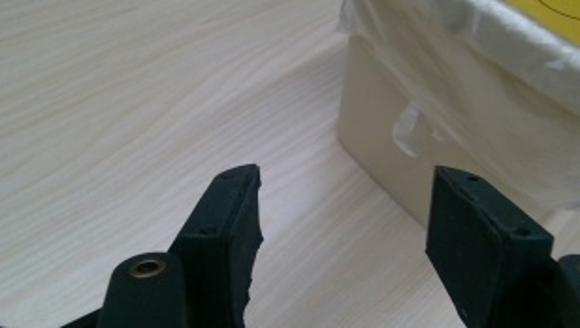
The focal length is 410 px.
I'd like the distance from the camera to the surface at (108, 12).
Approximately 37.7 centimeters

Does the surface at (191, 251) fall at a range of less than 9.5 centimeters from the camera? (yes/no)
Yes

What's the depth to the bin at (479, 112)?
Approximately 17.1 centimeters

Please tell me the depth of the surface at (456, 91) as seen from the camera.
Approximately 17.7 centimeters

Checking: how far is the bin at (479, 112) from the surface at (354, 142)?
Approximately 11.2 centimeters

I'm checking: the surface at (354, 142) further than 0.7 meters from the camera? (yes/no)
No

